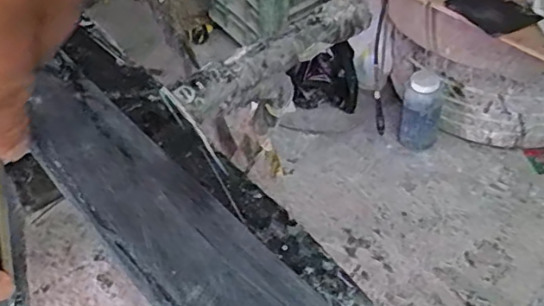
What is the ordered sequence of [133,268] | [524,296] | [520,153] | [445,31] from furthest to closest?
[520,153], [445,31], [524,296], [133,268]

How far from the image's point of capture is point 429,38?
125.1 cm

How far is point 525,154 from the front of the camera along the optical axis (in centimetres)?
131.4

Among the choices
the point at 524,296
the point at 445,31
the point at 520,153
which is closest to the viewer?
the point at 524,296

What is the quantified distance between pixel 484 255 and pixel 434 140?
0.346 meters

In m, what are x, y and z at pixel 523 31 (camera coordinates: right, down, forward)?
(0.430, -0.207, 0.952)

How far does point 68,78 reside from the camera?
0.953 ft

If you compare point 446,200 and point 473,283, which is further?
point 446,200

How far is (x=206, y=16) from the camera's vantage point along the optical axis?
184.6cm

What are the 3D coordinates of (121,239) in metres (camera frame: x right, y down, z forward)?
(-0.059, 0.033, 0.217)

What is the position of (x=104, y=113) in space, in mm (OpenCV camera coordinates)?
(-82, -19, 275)

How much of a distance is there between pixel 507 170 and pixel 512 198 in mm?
83

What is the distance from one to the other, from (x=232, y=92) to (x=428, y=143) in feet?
3.552

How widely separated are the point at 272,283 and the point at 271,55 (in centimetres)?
20.3

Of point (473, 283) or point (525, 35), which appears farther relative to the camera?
point (473, 283)

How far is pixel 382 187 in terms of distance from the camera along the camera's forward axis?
129.7 centimetres

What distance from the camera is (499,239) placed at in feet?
3.781

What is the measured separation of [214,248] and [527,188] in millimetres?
1185

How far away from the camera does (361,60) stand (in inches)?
58.33

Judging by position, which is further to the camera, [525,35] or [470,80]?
[470,80]

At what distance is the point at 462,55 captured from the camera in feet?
3.960

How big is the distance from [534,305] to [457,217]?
237 mm

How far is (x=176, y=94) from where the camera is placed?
1.157 feet
